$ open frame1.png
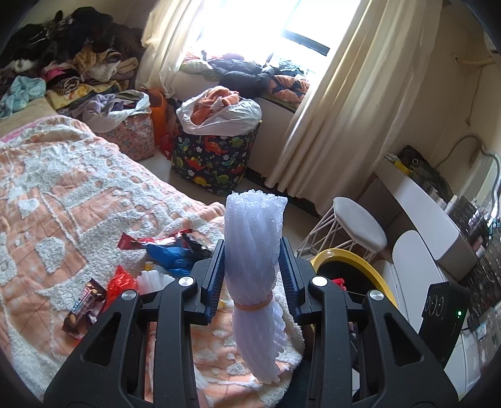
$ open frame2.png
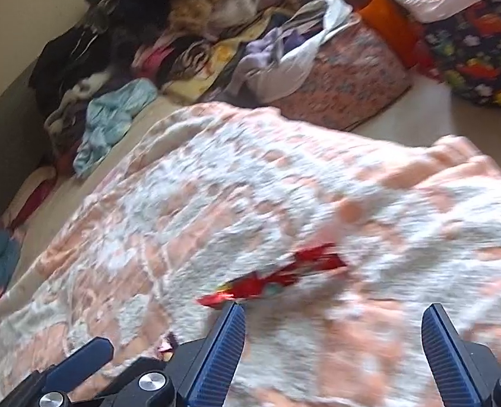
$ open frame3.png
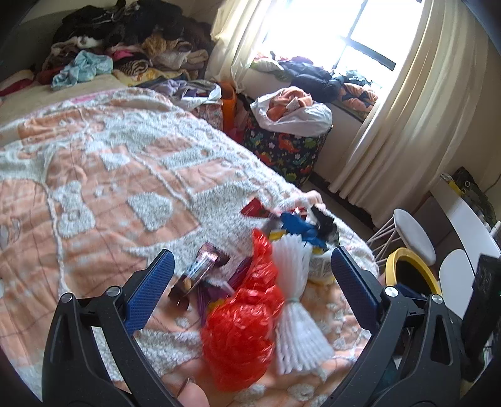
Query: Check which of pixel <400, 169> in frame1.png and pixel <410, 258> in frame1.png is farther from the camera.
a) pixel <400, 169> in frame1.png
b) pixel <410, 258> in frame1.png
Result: a
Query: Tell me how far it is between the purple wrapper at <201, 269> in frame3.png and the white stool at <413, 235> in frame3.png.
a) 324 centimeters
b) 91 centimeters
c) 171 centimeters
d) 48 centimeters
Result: b
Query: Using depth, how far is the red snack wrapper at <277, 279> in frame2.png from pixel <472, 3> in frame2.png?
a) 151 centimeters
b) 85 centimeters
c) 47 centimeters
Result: b
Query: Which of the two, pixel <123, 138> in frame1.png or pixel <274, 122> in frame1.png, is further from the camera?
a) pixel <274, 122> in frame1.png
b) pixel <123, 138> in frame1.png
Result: a
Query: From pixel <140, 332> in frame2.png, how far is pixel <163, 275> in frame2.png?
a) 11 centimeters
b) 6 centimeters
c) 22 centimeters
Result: b
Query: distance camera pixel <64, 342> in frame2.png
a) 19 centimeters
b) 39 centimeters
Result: b
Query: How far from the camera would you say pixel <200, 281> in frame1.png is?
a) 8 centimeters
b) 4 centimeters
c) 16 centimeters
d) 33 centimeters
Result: a
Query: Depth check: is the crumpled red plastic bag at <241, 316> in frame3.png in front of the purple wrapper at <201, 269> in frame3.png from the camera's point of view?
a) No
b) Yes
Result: b
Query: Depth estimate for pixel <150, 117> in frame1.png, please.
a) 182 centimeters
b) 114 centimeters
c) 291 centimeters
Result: b
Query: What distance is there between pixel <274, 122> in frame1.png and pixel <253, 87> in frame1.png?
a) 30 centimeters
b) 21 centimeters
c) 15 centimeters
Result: a
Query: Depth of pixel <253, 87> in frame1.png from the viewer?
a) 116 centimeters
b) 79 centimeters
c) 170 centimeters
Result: a
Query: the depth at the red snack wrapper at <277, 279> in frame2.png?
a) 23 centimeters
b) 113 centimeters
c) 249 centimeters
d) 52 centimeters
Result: a
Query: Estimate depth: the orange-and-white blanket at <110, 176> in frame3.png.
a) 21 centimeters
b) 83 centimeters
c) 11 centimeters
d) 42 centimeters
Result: a
